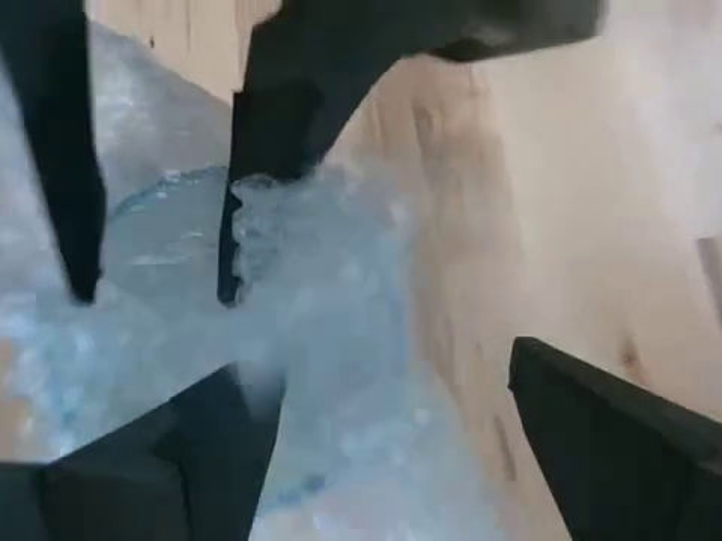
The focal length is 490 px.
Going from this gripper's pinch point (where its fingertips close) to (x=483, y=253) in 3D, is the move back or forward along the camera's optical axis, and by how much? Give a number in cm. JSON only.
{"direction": "forward", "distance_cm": 14.5}

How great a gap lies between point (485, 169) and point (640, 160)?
0.090 metres

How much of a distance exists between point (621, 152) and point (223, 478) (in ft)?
0.925

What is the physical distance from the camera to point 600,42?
0.294 meters

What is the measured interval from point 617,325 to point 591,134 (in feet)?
0.357

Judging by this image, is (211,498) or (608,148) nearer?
(211,498)

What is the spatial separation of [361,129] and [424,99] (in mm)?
41

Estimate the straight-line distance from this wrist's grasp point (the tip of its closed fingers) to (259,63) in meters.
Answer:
0.078

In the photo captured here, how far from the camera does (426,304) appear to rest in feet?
0.800

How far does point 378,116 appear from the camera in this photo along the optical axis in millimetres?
271

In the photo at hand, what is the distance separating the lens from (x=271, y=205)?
0.388ft

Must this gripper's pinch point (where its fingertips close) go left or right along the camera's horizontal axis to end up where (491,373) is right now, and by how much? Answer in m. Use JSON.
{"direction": "right", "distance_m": 0.055}

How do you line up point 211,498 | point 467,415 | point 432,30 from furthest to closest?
1. point 467,415
2. point 432,30
3. point 211,498

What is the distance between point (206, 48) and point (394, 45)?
8.04 inches

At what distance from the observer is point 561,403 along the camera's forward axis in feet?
0.279

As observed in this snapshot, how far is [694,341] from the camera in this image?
24.9 cm

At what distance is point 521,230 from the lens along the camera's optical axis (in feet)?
0.849

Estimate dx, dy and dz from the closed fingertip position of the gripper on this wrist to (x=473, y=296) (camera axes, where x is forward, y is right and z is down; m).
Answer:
(0.138, 0.048, -0.006)

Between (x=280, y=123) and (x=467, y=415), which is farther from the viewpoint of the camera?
(x=467, y=415)

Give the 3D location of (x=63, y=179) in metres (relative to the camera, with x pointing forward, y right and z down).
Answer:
(0.101, -0.063, -0.019)

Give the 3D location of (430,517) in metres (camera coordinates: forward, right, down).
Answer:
(0.216, 0.031, 0.110)

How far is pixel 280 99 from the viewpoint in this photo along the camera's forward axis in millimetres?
114

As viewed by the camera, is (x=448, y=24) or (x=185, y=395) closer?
(x=185, y=395)

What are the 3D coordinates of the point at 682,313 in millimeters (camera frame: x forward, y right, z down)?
(253, 165, 22)

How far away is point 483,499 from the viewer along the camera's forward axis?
0.725 ft

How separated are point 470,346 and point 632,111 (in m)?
0.171

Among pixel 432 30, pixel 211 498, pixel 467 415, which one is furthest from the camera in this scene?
pixel 467 415
